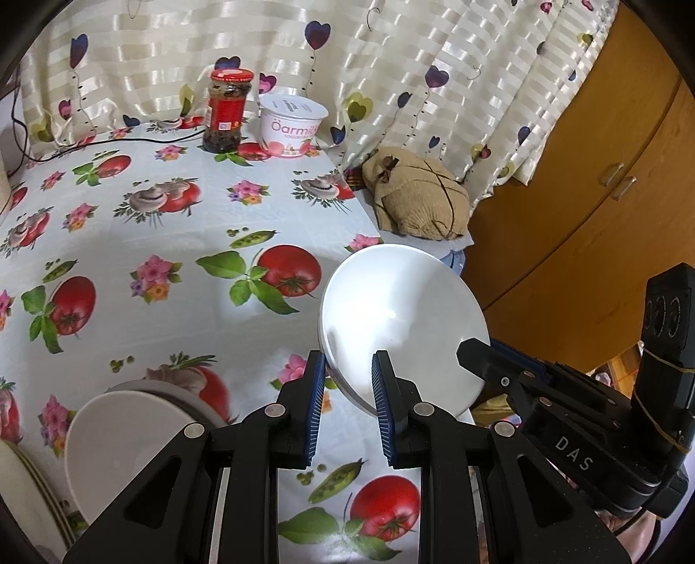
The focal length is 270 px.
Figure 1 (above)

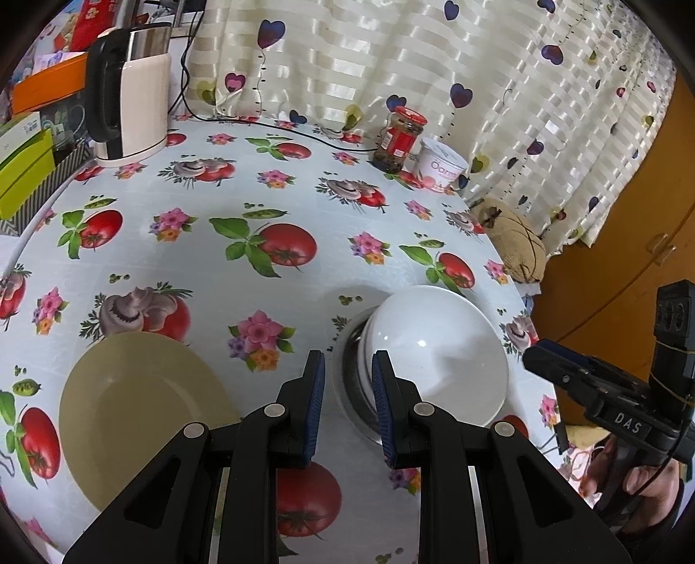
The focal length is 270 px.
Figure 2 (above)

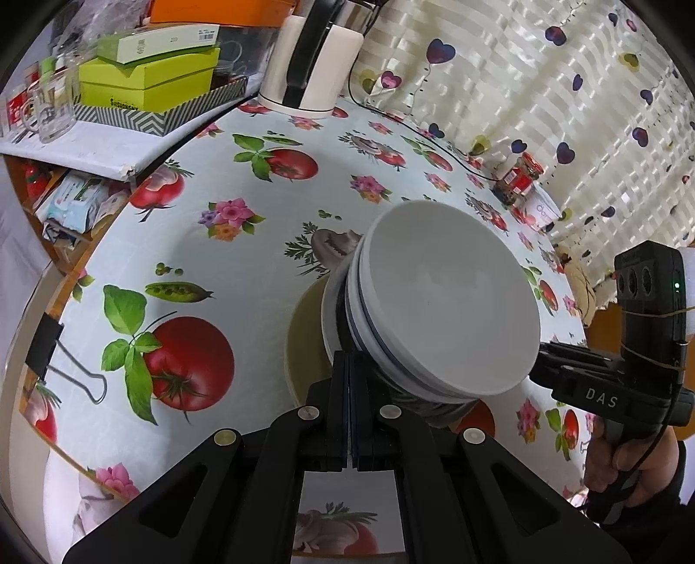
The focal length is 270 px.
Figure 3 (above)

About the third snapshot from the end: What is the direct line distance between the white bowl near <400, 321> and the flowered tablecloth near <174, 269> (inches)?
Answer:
8.5
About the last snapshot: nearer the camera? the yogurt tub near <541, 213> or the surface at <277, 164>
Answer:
surface at <277, 164>
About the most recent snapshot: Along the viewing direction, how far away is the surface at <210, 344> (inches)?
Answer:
6.6
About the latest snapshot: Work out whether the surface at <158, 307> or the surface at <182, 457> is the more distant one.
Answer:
surface at <158, 307>
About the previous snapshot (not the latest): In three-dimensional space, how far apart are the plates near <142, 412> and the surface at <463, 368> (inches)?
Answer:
9.3
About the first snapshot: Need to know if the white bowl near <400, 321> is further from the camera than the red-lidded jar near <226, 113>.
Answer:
no
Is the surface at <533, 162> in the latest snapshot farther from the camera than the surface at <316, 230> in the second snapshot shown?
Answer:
yes
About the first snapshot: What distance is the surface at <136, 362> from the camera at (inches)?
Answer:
6.6
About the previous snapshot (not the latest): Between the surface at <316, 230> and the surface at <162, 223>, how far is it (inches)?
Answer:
7.5
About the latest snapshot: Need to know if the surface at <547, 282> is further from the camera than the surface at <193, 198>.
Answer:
yes
